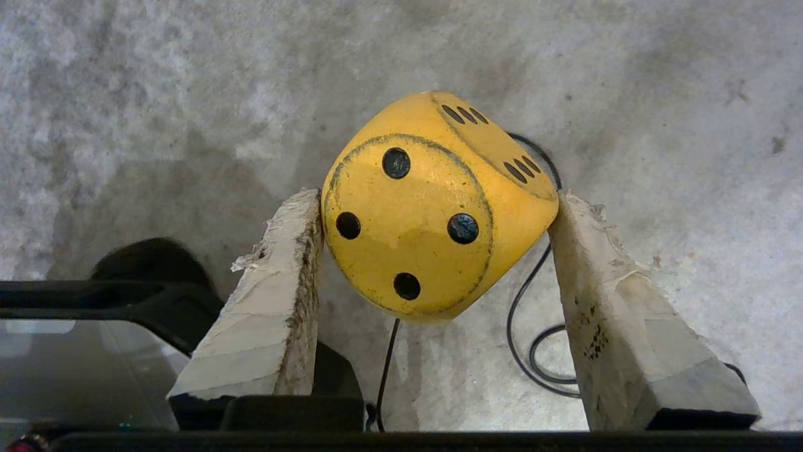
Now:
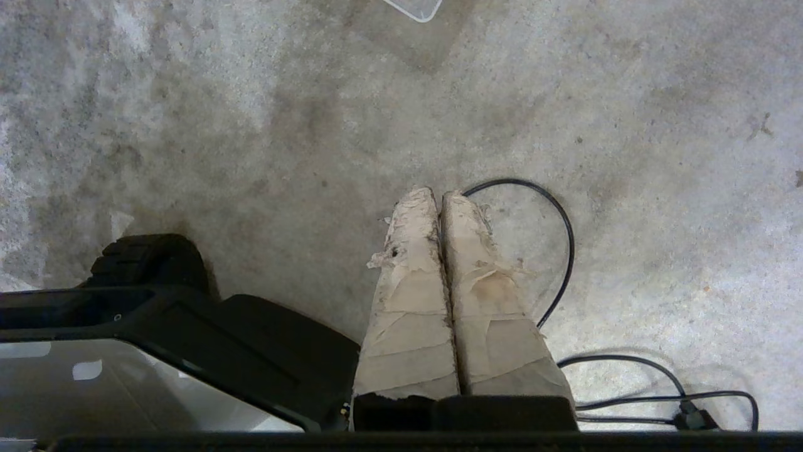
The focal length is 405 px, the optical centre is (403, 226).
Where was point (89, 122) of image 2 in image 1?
[100, 56]
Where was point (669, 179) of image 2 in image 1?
[654, 139]
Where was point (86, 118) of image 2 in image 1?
[98, 52]
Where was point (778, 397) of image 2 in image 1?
[766, 377]
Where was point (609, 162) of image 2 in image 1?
[597, 120]
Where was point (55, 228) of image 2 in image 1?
[50, 164]
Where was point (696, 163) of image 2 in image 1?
[679, 125]
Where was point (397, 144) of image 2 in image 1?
[396, 92]
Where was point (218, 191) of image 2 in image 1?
[218, 132]
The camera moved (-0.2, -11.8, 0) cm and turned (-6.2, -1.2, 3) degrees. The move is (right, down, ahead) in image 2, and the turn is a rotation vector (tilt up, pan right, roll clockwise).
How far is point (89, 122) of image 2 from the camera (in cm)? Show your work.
In image 1: (100, 56)
Lens distortion: small
Without the rotation = (100, 56) rotated by (6.2, 1.2, -3) degrees = (88, 22)
Disparity in y = 22 - 122 = -100 px
Pixels from centre = 22 - 226 = -204 px
Depth = (focal length * move down - pixels from centre * move ahead) / disparity = (405 * (-11.8) - (-204) * 0) / (-100) = (-4779 - 0) / (-100) = -4779 / (-100) = 47.8 cm
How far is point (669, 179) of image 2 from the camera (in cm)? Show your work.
In image 1: (654, 139)
Lens distortion: small
Without the rotation = (654, 139) rotated by (6.2, 1.2, -3) degrees = (668, 76)
Disparity in y = 76 - 179 = -103 px
Pixels from centre = 76 - 226 = -150 px
Depth = (focal length * move down - pixels from centre * move ahead) / disparity = (405 * (-11.8) - (-150) * 0) / (-103) = (-4779 - 0) / (-103) = -4779 / (-103) = 46.4 cm
